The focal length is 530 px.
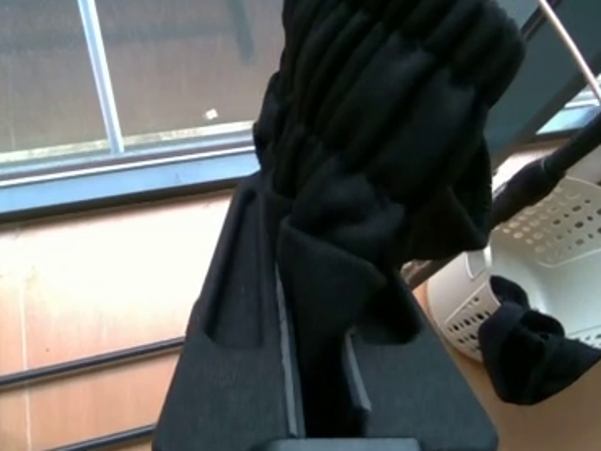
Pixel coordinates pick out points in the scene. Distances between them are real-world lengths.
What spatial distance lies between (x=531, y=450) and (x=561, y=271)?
16.77 inches

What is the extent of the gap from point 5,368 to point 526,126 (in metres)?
1.173

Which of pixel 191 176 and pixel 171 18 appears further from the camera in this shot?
pixel 191 176

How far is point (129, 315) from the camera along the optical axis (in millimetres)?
1141

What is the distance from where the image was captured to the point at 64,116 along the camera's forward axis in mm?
988

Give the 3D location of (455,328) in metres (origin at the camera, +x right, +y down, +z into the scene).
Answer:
(0.308, 0.206, 1.110)

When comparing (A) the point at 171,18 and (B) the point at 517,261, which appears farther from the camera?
(B) the point at 517,261

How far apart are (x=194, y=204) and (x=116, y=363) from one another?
16.27 inches

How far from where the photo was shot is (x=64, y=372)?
3.482 ft

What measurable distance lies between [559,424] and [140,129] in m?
1.207

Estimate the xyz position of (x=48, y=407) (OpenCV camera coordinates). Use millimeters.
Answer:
(-504, 365, 1031)

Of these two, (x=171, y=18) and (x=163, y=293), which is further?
(x=163, y=293)

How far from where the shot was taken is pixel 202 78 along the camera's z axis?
3.342 ft

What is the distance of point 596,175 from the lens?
3.860 ft

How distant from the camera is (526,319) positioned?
38.55 inches

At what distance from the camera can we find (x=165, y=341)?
44.65 inches

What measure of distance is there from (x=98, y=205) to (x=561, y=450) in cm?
123.1

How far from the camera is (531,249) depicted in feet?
4.415

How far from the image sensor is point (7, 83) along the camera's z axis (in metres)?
0.865

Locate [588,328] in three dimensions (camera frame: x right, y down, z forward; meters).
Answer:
(0.585, 0.209, 1.146)

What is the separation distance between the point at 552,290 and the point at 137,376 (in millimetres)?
954
